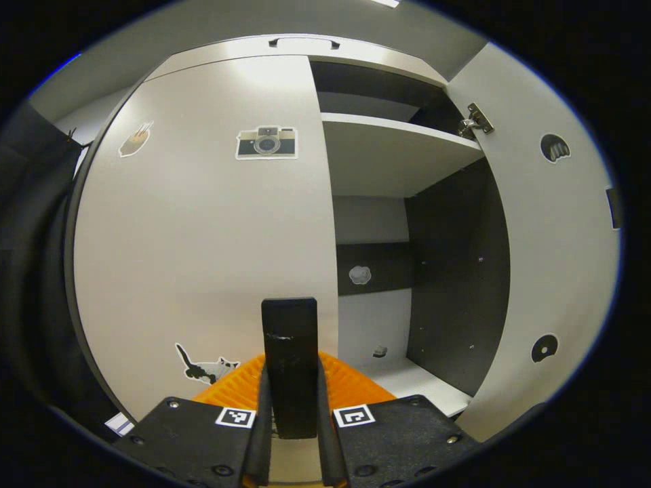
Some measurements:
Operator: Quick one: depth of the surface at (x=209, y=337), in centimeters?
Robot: about 12.7 cm
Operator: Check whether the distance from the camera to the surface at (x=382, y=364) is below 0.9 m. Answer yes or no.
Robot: yes
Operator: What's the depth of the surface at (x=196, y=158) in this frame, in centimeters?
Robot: about 13.9 cm
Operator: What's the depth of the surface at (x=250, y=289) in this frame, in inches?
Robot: about 5.4 in
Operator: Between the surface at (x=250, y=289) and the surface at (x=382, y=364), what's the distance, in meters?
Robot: about 0.461 m
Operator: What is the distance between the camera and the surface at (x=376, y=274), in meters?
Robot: about 0.480 m
